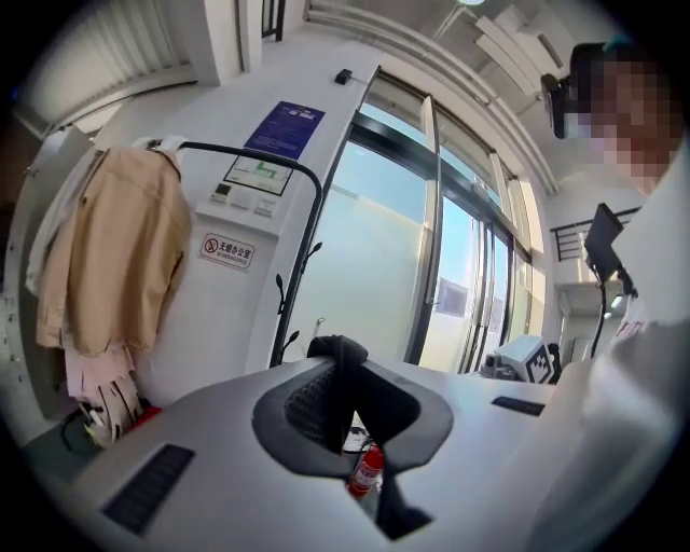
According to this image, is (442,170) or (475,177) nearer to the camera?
(442,170)

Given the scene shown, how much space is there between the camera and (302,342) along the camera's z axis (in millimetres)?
998

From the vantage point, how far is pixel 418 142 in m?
1.31

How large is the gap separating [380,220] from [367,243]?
23.2 centimetres

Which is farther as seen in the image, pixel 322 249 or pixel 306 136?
pixel 322 249

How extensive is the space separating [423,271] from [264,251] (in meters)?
1.15

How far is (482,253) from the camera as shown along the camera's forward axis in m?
1.49

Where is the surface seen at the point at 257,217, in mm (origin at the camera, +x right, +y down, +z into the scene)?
(-382, -250, 637)

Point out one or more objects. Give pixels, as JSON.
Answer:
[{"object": "red fire extinguisher", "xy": [369, 472]}]

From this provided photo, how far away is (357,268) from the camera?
1.14 metres

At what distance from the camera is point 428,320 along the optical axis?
1.21 m

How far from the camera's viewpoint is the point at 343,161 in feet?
3.96

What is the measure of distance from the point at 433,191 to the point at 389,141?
62.0 centimetres

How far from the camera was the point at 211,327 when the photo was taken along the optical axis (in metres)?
0.58

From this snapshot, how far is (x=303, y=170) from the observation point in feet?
1.73

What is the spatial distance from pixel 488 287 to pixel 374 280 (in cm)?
146.2

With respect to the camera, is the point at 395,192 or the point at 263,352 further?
the point at 395,192

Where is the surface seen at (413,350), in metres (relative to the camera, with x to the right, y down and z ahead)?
(0.536, 0.600, 1.159)
